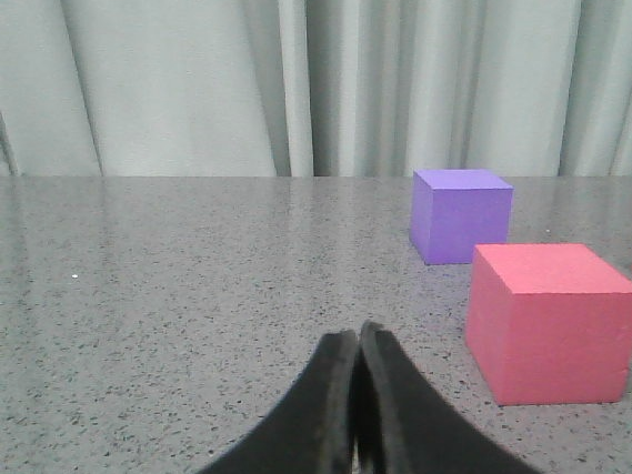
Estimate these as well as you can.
What's the depth to the pink-red cube at (552, 321) in inches? No need to be exact. Don't use digits.
Ten inches.

Width of the purple cube at (460, 213) please. I need it in inches. No need to be exact. Don't use digits.
Three inches.

